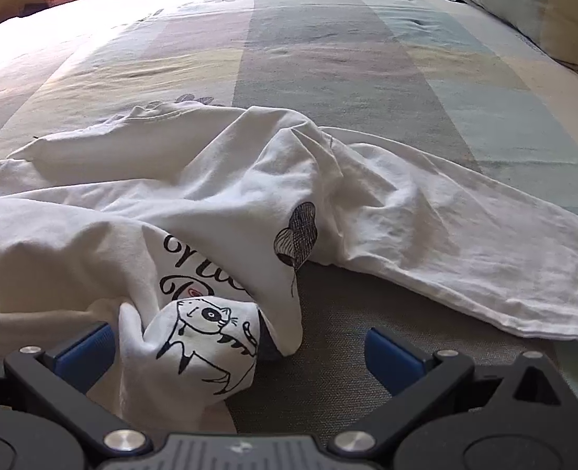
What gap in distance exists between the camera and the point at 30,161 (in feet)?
1.096

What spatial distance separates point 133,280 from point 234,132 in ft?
0.562

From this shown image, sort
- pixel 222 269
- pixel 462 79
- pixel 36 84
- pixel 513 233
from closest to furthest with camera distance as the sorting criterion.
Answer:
pixel 222 269, pixel 513 233, pixel 462 79, pixel 36 84

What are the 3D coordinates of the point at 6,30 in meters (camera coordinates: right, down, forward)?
(-1.055, -0.802, 1.049)

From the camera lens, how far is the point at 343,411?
0.639 feet

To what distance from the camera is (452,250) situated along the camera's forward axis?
266 mm

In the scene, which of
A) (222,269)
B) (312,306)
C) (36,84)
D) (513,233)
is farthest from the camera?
(36,84)

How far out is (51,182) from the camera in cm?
32.5

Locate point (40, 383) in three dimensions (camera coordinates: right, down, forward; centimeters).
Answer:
(-5.0, 3.1, 6.4)

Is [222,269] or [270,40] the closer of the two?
[222,269]

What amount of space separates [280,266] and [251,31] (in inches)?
20.88

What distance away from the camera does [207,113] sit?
0.325m

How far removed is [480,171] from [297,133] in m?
0.178

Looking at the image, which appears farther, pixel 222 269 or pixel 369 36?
pixel 369 36

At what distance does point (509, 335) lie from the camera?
0.220 meters

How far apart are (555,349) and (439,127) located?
25.1cm

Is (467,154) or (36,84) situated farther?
(36,84)

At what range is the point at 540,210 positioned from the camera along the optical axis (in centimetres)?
28.6

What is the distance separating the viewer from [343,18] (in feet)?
2.075

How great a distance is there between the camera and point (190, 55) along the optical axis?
20.98 inches

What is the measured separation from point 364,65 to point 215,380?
18.06 inches

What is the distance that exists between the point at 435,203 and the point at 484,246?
0.053 metres

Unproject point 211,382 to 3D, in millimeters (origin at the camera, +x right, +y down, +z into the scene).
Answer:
(-28, 56, 138)
